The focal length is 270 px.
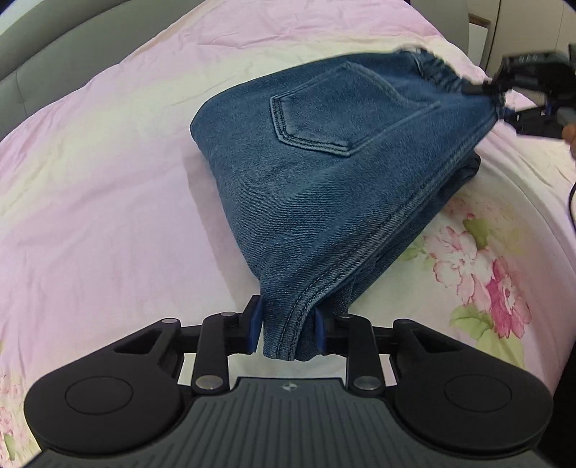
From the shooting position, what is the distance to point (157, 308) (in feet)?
0.69

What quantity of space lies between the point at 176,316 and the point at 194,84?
423mm

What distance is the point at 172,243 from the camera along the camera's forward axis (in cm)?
24.4

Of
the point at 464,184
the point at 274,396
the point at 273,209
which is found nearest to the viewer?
the point at 274,396

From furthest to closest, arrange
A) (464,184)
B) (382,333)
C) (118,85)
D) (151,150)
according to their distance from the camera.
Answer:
(118,85) → (151,150) → (464,184) → (382,333)

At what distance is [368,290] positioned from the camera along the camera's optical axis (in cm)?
20.5

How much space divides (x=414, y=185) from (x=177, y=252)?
0.21 meters

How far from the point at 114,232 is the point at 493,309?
39.0 centimetres

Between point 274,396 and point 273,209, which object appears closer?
point 274,396

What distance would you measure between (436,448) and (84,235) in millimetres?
358

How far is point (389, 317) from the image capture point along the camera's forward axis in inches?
7.55

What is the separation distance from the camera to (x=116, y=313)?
208mm

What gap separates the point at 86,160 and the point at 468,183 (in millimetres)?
551

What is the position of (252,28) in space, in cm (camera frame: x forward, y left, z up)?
(54.0, 9.5, 55.7)

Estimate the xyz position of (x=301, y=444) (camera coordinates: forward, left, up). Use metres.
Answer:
(0.043, -0.003, -0.041)

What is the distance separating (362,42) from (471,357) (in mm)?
712

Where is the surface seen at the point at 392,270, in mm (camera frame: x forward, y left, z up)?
(212, -87, -25)

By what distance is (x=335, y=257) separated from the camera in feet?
0.40

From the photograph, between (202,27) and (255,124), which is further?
(202,27)

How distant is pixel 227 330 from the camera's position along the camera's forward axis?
0.10m

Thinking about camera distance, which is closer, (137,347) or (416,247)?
(137,347)

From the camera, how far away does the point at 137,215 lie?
0.27 meters

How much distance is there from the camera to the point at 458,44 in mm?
862
